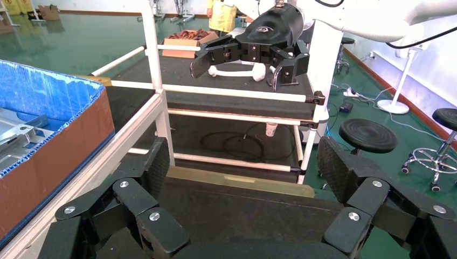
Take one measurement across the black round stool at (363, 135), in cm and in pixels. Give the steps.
Physical span ≈ 31.1 cm
Opposite edges: (340, 137), (395, 134)
Apparent span = √((395 - 340)² + (137 - 134)²) = 55 px
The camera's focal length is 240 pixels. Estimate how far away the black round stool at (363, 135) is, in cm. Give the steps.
Depth = focal length × physical span / apparent span = 240 × 31.1 / 55 = 135.7 cm
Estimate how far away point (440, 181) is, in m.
1.67
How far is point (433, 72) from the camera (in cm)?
228.5
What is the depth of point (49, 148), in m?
0.26
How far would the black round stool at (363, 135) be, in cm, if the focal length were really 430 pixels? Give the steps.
Depth = focal length × physical span / apparent span = 430 × 31.1 / 55 = 243.1 cm
